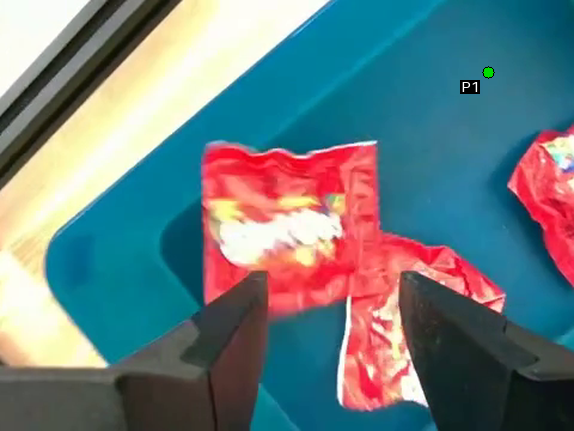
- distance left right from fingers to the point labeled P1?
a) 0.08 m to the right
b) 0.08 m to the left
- a
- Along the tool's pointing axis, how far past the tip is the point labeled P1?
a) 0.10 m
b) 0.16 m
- a
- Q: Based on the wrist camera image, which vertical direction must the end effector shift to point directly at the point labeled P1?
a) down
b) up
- b
